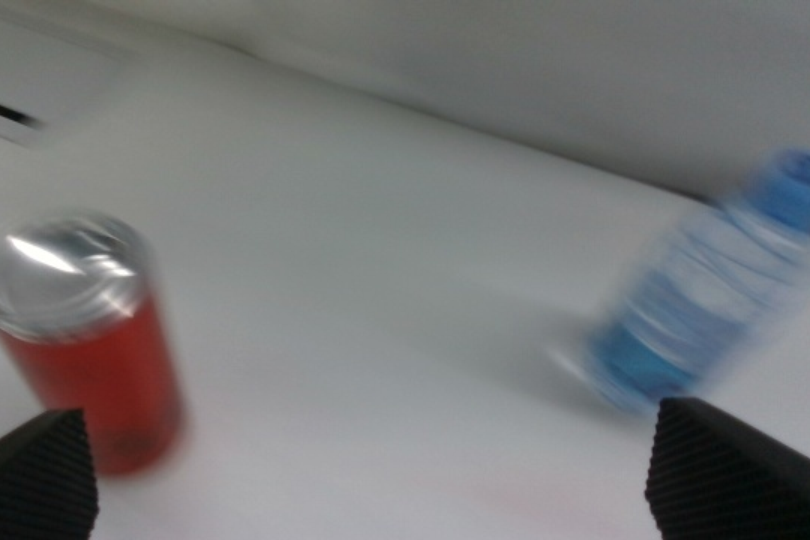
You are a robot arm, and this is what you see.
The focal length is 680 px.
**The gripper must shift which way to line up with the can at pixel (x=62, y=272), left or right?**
Left

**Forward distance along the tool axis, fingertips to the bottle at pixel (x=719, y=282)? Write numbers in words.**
Eighteen centimetres

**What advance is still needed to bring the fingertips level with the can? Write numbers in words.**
Thirteen centimetres

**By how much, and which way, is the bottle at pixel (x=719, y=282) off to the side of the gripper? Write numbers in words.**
Sixteen centimetres to the right

